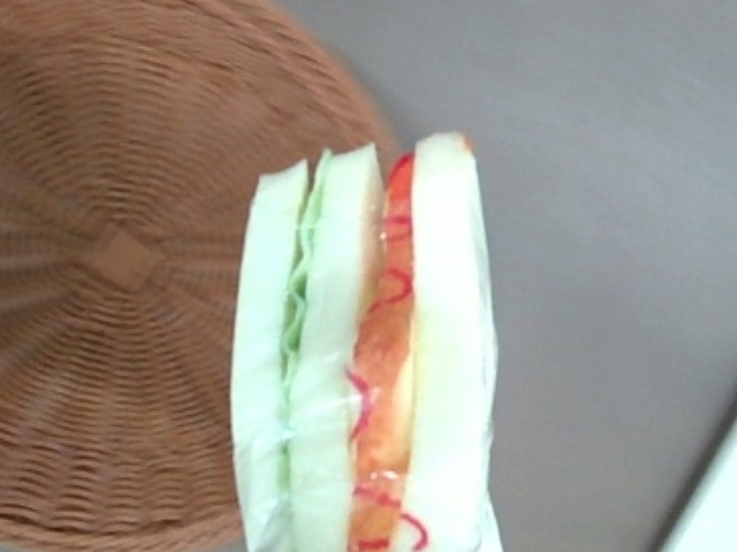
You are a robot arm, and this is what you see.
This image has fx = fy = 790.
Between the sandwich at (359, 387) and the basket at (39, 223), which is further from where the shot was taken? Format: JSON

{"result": "basket"}

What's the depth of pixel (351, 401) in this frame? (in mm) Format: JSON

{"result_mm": 130}

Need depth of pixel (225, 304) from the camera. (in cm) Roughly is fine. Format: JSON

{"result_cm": 43}

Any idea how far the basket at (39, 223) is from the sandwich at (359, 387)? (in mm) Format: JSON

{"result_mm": 334}

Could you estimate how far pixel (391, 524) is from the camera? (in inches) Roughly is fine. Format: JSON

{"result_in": 5}

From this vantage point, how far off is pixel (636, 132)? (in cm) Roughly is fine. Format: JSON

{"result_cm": 42}

